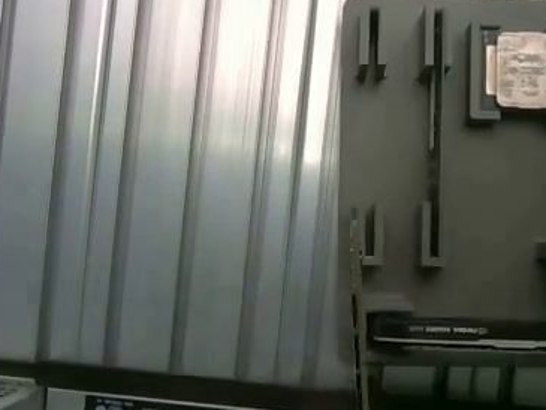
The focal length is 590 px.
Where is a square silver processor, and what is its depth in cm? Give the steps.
Position in the image: (528, 62)
Edge pixels: (528, 32), (528, 108)
Apparent size = 108 - 32 = 76 px
True size ≈ 4.3 cm
Depth = focal length · true size / apparent size = 590 · 4.3 / 76 = 33.4 cm
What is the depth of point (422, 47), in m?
0.338
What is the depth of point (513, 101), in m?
0.330
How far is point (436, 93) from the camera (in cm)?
33.0
